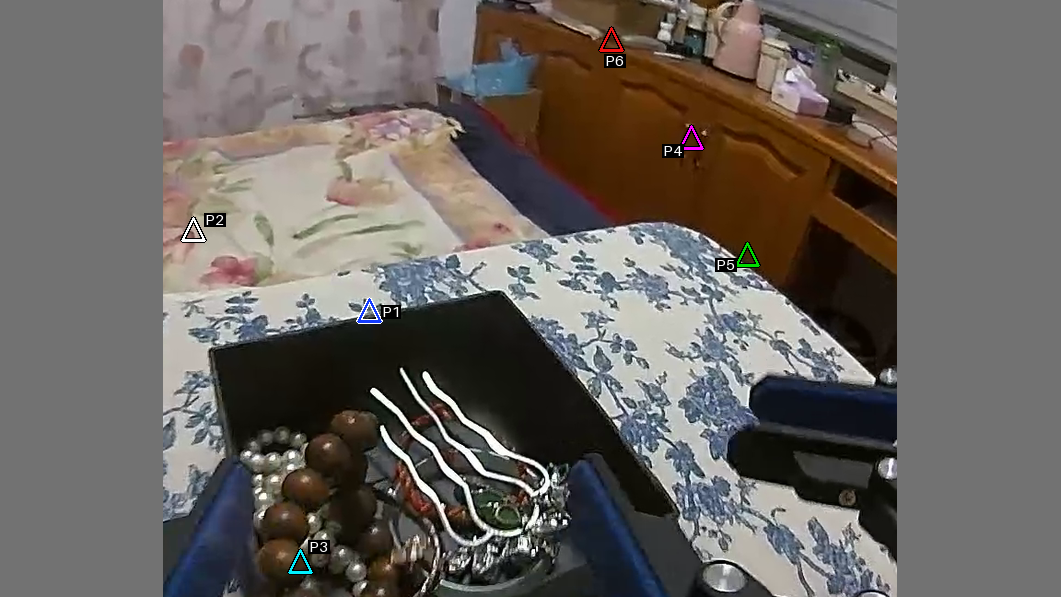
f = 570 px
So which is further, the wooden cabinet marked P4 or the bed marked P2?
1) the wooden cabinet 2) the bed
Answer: 1
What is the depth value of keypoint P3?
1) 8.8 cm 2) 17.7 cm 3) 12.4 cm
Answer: 3
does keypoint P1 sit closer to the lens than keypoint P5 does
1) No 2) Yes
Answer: 2
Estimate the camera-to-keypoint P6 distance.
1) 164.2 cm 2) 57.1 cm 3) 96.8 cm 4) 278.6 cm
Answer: 1
